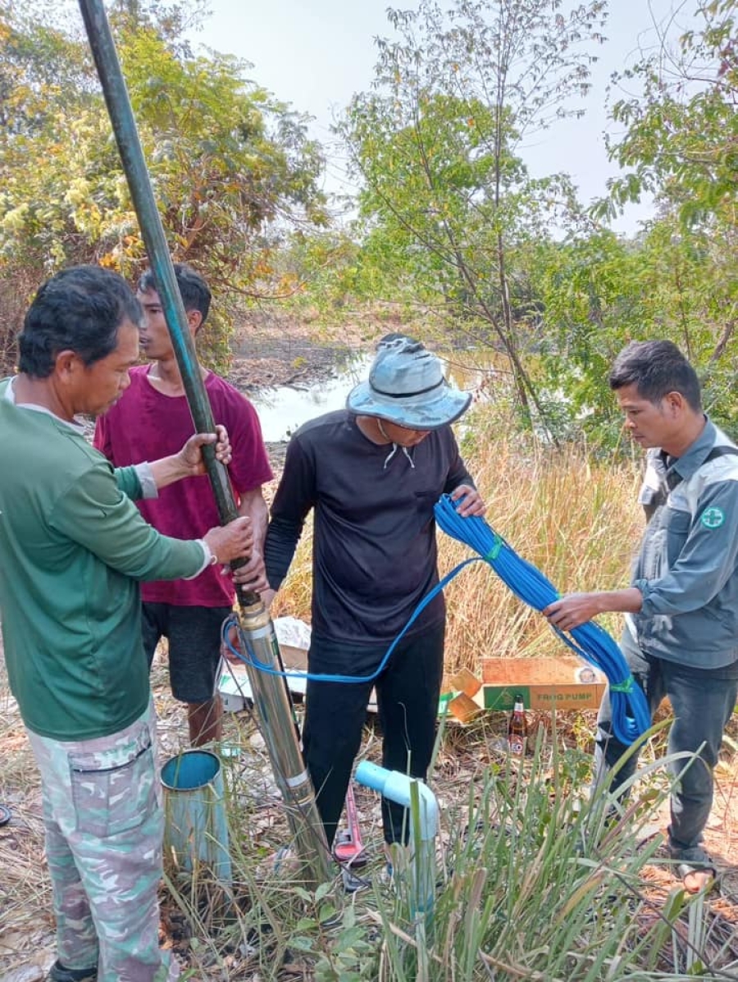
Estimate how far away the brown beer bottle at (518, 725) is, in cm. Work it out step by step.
Endpoints: (520, 695), (516, 755)
True size ≈ 26.3 cm
Size in pixels = √((520 − 516)² + (755 − 695)²) = 60 px
Focal length ≈ 700 px
Depth = focal length × true size ÷ size in pixels = 700 × 26.3 ÷ 60 = 306.8 cm
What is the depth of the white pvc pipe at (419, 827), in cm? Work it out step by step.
Endpoints: (365, 760), (430, 913)
True size ≈ 35.3 cm
Size in pixels = √((430 − 365)² + (913 − 760)²) = 166 px
Depth = focal length × true size ÷ size in pixels = 700 × 35.3 ÷ 166 = 148.9 cm
